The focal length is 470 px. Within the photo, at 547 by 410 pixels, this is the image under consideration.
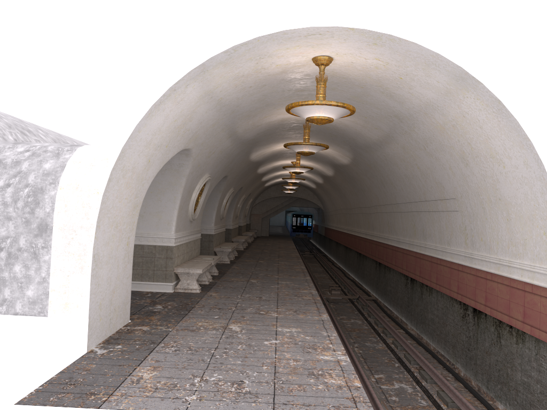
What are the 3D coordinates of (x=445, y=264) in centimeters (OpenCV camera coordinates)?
(347, 120, 955)

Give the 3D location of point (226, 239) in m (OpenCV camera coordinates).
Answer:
(-2.19, 1.60, 21.97)

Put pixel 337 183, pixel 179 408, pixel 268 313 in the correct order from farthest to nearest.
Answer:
1. pixel 337 183
2. pixel 268 313
3. pixel 179 408

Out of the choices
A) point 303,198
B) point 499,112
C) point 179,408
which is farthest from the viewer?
point 303,198

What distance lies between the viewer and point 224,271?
13.7 m

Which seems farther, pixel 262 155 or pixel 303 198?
pixel 303 198

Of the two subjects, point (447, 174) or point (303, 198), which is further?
point (303, 198)

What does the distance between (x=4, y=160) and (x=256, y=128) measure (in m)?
5.32

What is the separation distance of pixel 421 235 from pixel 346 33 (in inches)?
259

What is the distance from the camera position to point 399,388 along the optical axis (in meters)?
8.07

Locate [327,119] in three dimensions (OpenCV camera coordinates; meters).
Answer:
(0.75, -1.20, 6.65)

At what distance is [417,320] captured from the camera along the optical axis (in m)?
11.6

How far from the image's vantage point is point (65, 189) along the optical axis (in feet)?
24.4

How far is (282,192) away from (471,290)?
2658cm

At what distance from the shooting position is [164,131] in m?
6.71

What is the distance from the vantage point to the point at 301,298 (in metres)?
9.96

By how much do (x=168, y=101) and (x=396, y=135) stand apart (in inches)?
207

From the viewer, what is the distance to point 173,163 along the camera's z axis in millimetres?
9344

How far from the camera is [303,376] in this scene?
16.8 feet

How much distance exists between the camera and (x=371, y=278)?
17500 millimetres

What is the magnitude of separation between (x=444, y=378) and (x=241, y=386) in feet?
14.3

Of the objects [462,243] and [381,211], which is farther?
[381,211]

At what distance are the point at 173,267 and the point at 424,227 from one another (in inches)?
225
